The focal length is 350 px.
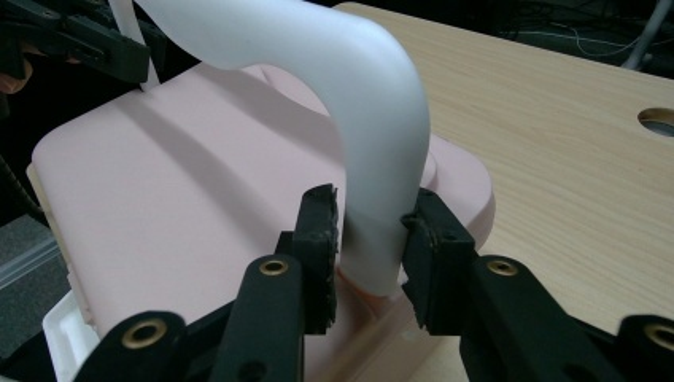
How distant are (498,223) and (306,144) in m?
0.200

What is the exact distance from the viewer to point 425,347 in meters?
0.201

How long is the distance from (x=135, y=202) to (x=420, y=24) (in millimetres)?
542

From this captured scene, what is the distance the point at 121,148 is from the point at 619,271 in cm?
34.3

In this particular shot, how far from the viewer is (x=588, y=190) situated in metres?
0.305

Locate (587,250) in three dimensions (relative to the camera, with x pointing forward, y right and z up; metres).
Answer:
(0.267, 0.195, -0.047)

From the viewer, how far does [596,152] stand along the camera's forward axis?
0.333m

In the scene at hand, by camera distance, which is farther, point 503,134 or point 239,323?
point 503,134

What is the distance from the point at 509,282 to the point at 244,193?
0.394 ft

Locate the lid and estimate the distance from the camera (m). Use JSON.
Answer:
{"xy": [174, 183], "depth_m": 0.167}

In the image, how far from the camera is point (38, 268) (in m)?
1.271

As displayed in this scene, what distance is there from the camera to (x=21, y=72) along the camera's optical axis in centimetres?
20.0

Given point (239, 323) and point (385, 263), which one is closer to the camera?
point (239, 323)

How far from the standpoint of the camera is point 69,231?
0.151 metres

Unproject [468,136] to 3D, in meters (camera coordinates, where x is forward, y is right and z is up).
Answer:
(0.370, 0.141, 0.058)

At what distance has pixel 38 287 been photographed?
47.85 inches

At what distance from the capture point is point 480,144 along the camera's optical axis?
14.19 inches

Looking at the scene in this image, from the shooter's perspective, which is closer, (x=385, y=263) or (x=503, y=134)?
(x=385, y=263)
